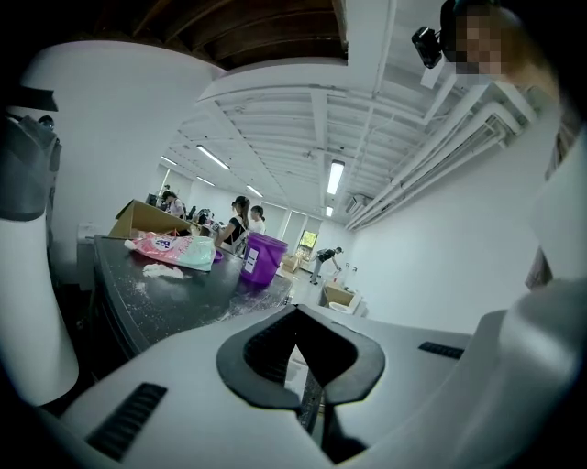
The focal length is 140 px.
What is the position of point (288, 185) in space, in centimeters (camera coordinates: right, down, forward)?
(-13.5, -162.1, 412.3)

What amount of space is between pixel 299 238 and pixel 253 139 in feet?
9.578

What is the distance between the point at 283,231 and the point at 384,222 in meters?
2.768

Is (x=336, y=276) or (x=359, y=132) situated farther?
(x=336, y=276)

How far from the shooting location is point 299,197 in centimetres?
423.5

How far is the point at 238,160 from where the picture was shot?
327.9 cm

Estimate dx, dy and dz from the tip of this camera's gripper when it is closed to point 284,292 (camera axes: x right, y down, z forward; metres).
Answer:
(-0.037, 0.144, 0.370)

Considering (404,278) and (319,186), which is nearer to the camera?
(404,278)

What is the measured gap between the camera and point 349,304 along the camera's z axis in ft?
7.994

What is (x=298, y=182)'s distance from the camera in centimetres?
370.7

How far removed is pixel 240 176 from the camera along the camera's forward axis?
4.157 m

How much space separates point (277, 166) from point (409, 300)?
3580mm

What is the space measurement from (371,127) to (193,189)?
495.7cm

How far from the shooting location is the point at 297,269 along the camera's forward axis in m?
4.653

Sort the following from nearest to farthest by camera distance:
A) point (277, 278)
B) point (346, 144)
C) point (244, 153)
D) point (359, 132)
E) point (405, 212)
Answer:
1. point (277, 278)
2. point (359, 132)
3. point (346, 144)
4. point (405, 212)
5. point (244, 153)

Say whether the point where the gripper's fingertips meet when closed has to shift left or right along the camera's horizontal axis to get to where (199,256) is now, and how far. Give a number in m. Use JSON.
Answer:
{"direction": "left", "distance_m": 0.285}

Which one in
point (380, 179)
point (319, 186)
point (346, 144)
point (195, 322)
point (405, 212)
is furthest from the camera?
point (319, 186)

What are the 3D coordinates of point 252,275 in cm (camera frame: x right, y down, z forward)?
(-14.2, 13.2, 47.2)

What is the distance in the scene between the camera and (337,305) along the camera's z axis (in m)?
2.373

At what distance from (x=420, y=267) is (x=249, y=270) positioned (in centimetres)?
181.5

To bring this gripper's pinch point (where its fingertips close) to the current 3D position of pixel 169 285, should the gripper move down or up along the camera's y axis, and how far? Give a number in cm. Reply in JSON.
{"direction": "down", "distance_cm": 5.2}

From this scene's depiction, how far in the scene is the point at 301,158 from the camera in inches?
100.91

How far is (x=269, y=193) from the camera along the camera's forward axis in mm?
4305

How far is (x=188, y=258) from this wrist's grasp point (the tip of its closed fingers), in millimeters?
391

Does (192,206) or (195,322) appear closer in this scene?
(195,322)

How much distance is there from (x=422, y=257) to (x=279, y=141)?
2.798 m

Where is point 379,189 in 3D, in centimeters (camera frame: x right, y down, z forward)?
(177.2, -100.5, 250.4)
